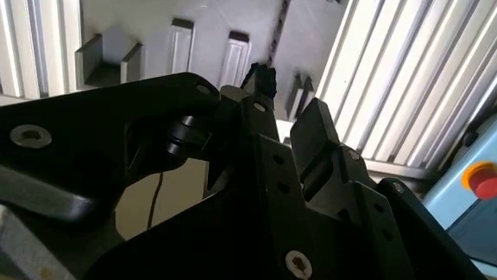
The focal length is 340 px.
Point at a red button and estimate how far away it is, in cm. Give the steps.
Position in the image: (486, 183)
Edges: (475, 194), (496, 173)
Size in pixels = √((496 − 475)² + (194 − 173)²) = 30 px
Actual size ≈ 2.8 cm
Depth = focal length × actual size / size in pixels = 340 × 2.8 / 30 = 31.7 cm
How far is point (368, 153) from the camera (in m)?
0.371
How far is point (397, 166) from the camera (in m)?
0.382
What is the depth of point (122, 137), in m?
0.076
